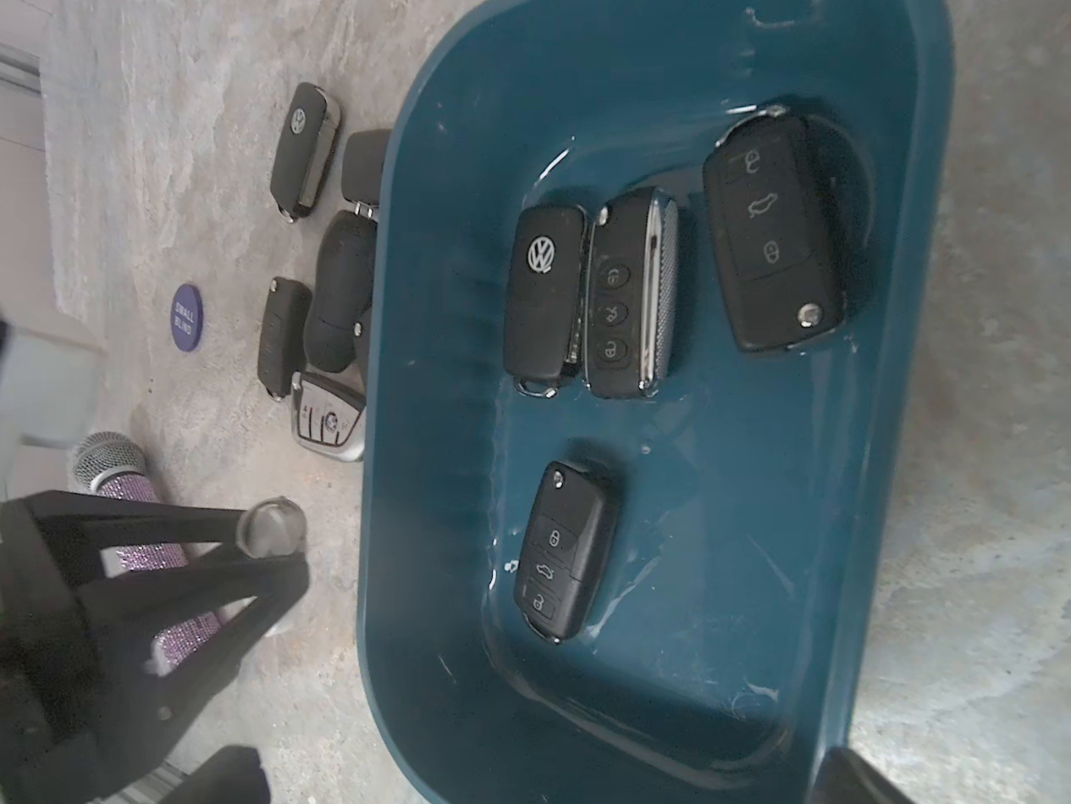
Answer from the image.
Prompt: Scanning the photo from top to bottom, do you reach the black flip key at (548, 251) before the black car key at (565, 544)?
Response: yes

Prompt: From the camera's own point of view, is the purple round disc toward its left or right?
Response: left

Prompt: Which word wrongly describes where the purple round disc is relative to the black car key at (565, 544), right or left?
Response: right

